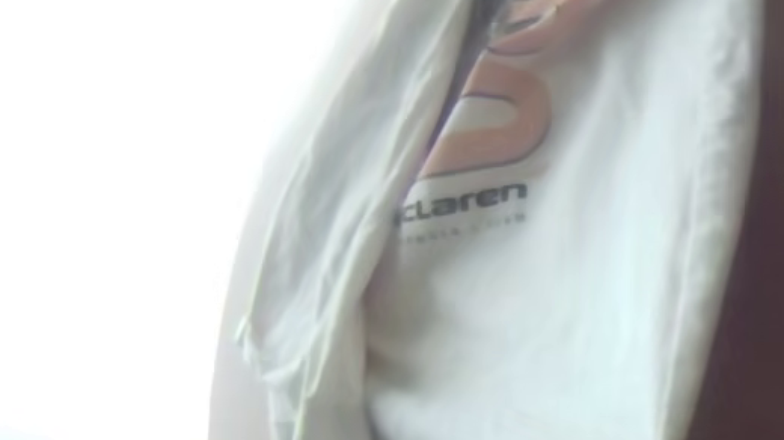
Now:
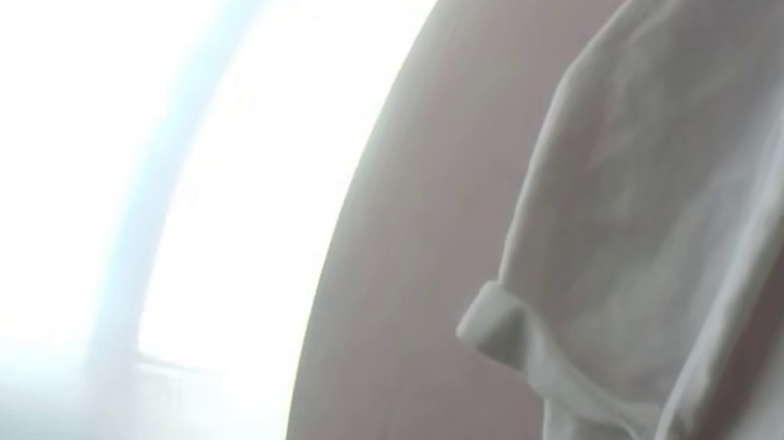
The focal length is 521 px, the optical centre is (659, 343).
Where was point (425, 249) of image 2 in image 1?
[253, 285]
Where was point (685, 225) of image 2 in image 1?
[304, 274]
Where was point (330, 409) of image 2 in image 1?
[216, 388]
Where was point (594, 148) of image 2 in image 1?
[280, 237]
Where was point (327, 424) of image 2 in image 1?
[215, 398]
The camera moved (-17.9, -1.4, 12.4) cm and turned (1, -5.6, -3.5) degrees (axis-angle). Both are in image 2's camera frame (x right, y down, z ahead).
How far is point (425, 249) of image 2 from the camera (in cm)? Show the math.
Same point in image 1: (253, 285)
Lens distortion: too large to triangulate
Depth by eye ≈ 23.5 cm
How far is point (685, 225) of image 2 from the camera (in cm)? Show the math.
Same point in image 1: (304, 274)
Lens distortion: too large to triangulate
Depth by eye ≈ 13.6 cm
